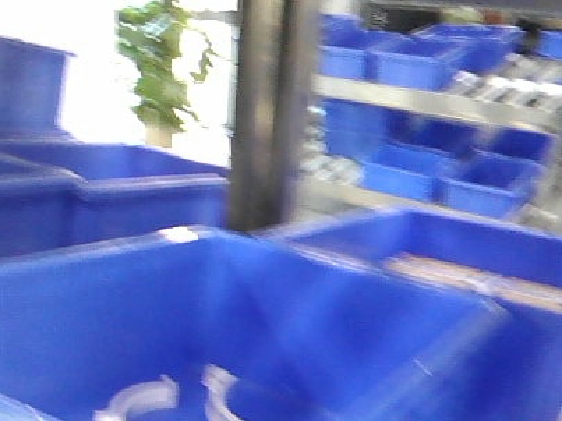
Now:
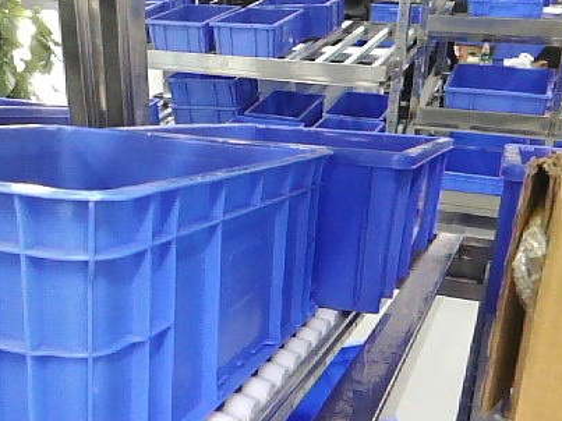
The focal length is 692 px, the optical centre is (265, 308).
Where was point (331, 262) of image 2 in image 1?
[481, 417]
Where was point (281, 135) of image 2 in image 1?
[436, 228]
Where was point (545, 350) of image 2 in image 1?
out of view
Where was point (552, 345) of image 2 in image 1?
out of view
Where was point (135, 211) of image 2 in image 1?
out of view
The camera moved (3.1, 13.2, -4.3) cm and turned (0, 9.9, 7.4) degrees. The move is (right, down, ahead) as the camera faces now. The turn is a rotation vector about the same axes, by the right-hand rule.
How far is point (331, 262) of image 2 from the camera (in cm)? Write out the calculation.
Same point in image 1: (481, 417)
Lens distortion: small
Without the rotation = (481, 417) rotated by (0, -9.9, -7.4) degrees = (367, 393)
Shift in y = 393 - 262 = 131 px
Pixels from centre = 393 - 308 = 85 px
Depth = (focal length * move down - pixels from centre * move ahead) / shift = (692 * 13.2 - 85 * (-4.3)) / 131 = (9134.4 - (-365.5)) / 131 = 9499.9 / 131 = 72.5 cm
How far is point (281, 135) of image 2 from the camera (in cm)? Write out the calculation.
Same point in image 1: (436, 228)
Lens distortion: small
Without the rotation = (436, 228) rotated by (0, -9.9, -7.4) degrees = (302, 217)
Shift in y = 217 - 135 = 82 px
Pixels from centre = 217 - 308 = -91 px
Depth = (focal length * move down - pixels from centre * move ahead) / shift = (692 * 13.2 - (-91) * (-4.3)) / 82 = (9134.4 - 391.3) / 82 = 8743.1 / 82 = 106.6 cm
